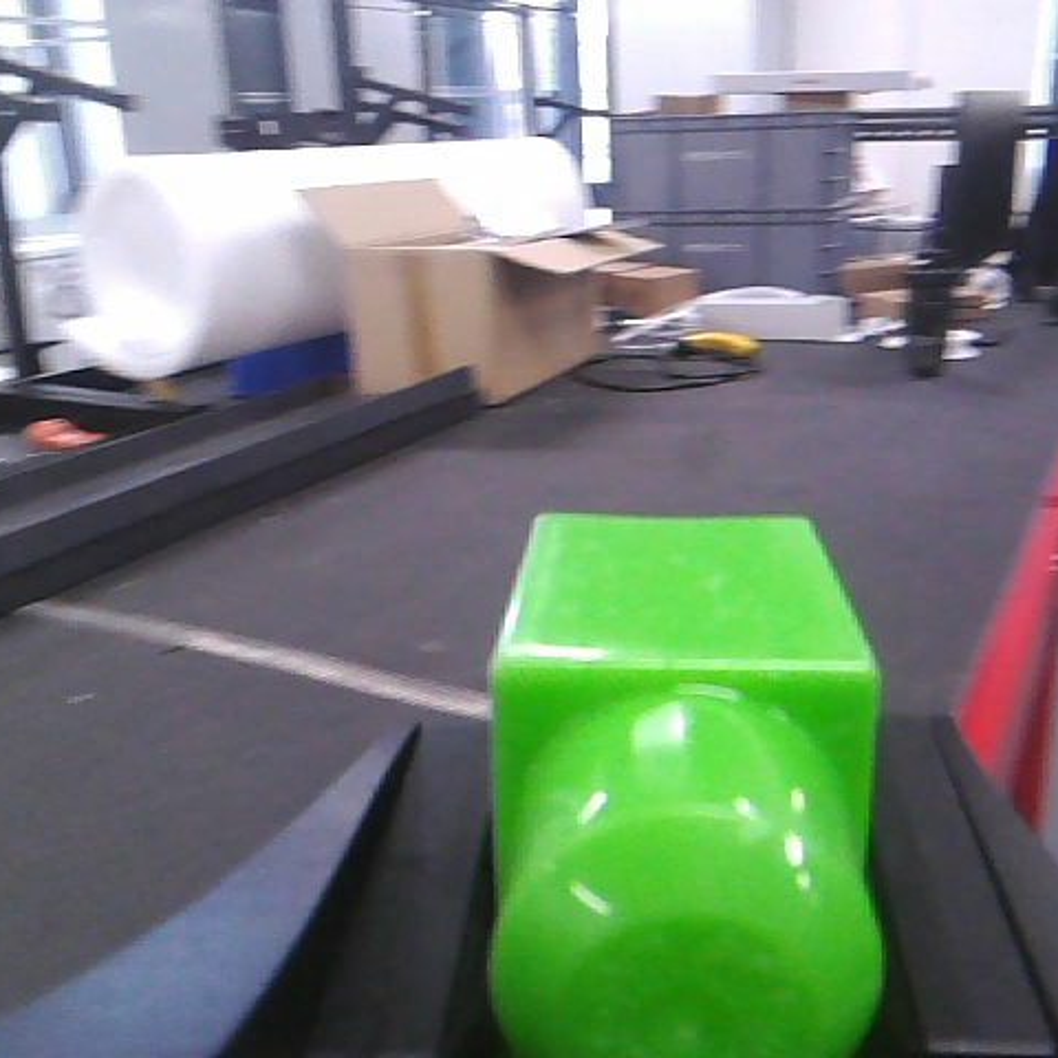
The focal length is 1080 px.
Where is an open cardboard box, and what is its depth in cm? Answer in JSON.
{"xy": [450, 287], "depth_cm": 121.3}
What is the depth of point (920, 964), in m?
0.083
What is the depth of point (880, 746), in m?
0.112
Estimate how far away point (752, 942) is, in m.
0.080
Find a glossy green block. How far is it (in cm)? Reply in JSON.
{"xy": [686, 662], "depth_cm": 9.3}
